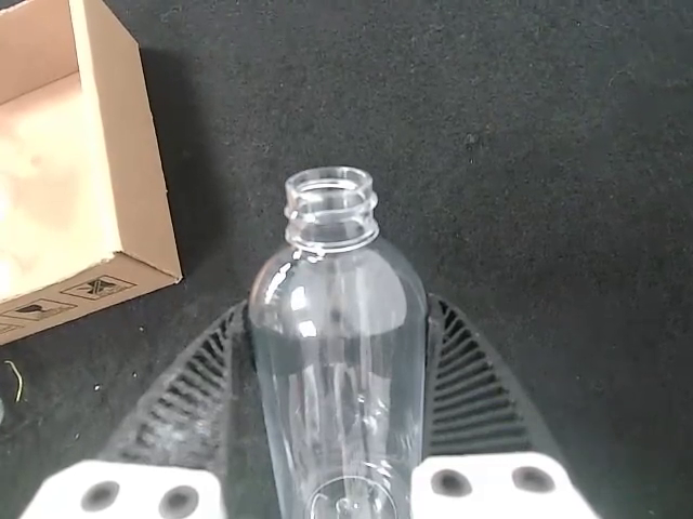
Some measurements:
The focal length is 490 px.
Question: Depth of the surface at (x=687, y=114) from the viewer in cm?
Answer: 21.5 centimetres

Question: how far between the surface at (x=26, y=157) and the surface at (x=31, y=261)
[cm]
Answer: 6.4 centimetres

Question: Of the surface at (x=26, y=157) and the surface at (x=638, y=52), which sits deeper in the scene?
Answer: the surface at (x=26, y=157)

